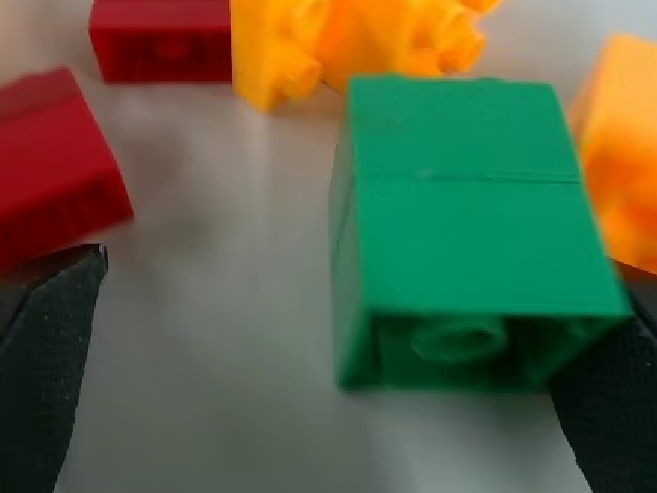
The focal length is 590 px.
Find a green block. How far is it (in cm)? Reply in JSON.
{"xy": [468, 233], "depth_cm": 7.5}
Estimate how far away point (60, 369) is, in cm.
7.8
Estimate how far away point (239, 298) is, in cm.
10.0
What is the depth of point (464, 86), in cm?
9.0
